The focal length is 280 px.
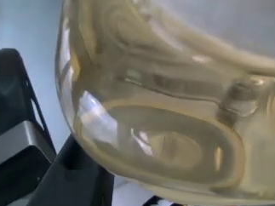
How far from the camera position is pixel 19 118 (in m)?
0.442

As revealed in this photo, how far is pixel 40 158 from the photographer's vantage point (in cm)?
41.1

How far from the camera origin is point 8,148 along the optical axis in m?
0.413

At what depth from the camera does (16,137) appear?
1.372 ft

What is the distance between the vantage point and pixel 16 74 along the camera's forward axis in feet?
1.625
